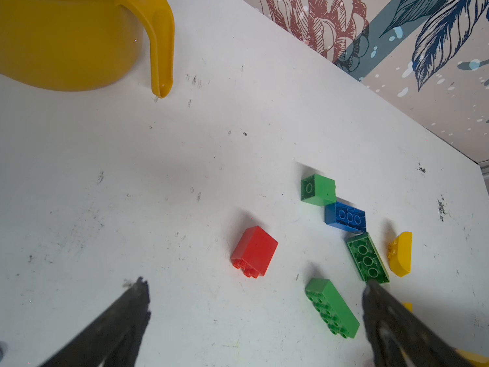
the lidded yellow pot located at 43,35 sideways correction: 15.5 cm to the left
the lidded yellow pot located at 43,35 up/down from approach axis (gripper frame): 9.5 cm up
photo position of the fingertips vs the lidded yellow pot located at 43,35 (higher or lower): lower
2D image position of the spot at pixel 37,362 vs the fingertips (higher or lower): lower
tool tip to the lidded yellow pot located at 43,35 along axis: 12.3 cm
